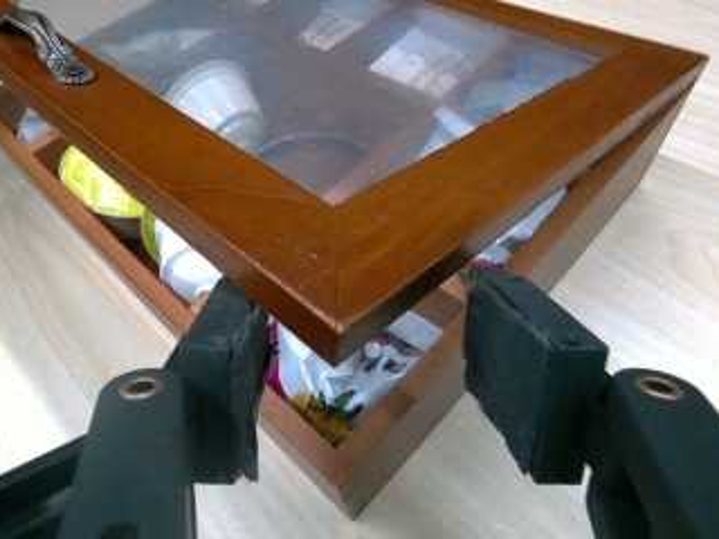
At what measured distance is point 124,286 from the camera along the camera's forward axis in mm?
217

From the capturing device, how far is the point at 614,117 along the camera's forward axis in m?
0.143

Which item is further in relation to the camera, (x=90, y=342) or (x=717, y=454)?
(x=90, y=342)

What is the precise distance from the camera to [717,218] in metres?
0.217

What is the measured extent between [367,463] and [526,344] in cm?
6.2

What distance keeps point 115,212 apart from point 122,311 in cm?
4.9

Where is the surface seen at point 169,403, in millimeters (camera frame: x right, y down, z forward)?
(-24, 17, 61)

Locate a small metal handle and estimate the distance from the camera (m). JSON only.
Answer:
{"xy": [41, 43], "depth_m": 0.152}

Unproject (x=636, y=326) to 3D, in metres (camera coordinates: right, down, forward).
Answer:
(0.104, 0.022, 0.190)

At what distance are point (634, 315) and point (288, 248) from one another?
0.536 feet

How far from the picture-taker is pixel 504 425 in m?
0.085

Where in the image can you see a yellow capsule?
(95, 178)

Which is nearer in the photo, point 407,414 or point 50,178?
point 407,414

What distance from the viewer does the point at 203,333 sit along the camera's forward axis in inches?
2.78

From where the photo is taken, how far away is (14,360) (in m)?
0.199

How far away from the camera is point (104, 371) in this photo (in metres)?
0.193

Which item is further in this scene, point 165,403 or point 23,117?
point 23,117

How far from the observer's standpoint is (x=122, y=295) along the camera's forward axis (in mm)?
215

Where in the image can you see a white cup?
[216,95]

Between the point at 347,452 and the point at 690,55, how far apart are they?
0.628 ft
